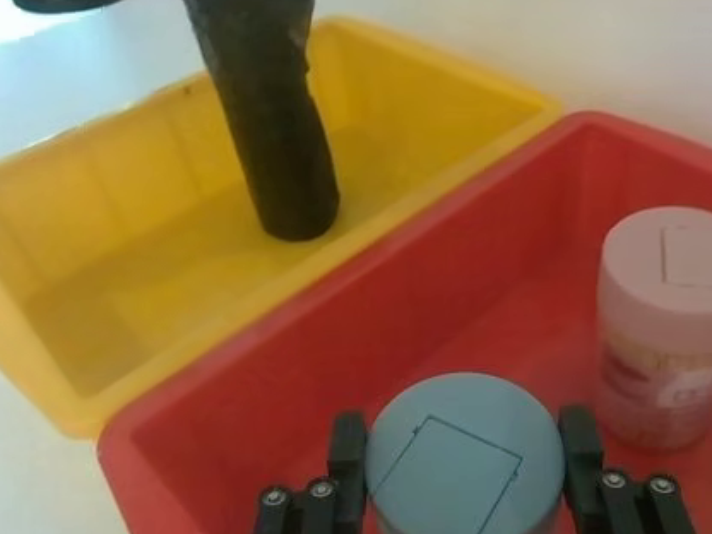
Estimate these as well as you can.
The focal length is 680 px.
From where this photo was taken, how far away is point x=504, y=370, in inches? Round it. Approximately 11 in
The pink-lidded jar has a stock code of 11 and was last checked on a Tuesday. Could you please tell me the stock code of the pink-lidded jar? Stock code 11.
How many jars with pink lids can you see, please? There is one jar with a pink lid.
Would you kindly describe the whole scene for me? A yellow bin and a red bin sit side by side on a pale surface. A dark, post-like object stands in or over the yellow bin, while a jar with a pink lid is in the red bin. In the foreground, black gripper fingers are on either side of a jar with a grey-blue lid.
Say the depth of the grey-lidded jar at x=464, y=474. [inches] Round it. Approximately 6 in
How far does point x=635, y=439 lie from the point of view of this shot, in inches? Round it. Approximately 9 in
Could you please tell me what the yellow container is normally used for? It is normally used for holding or sorting items.
